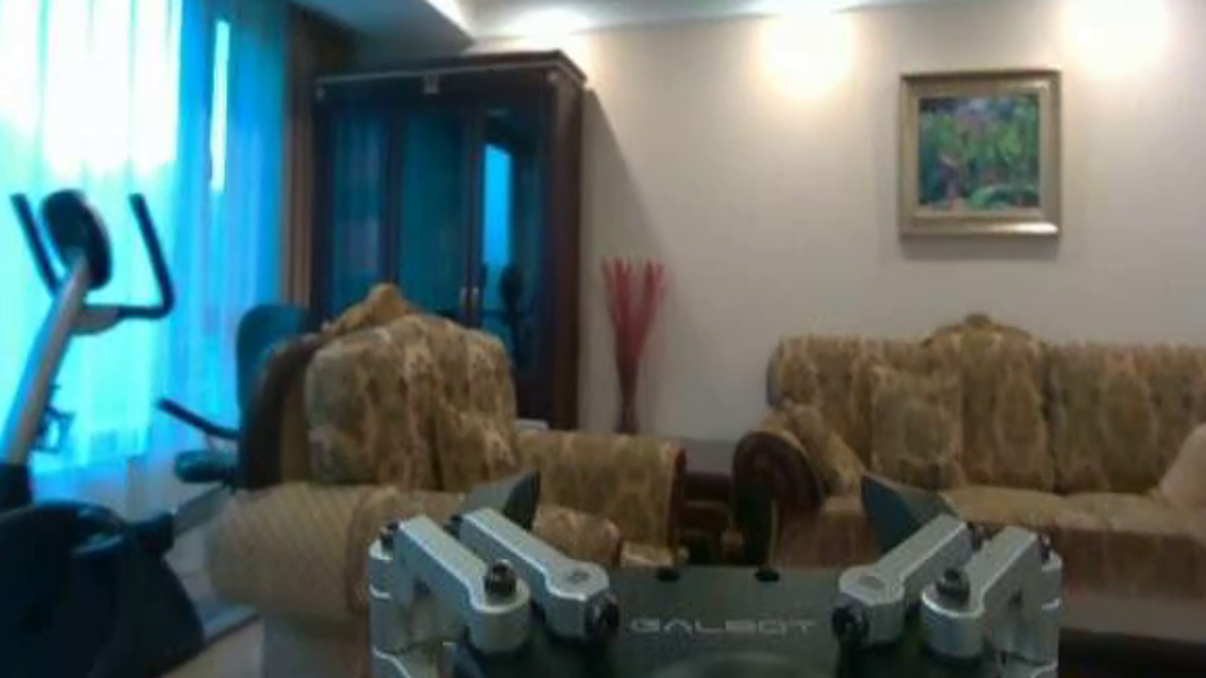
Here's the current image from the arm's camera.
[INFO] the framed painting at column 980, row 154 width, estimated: 0.8m
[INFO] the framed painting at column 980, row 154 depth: 3.5m
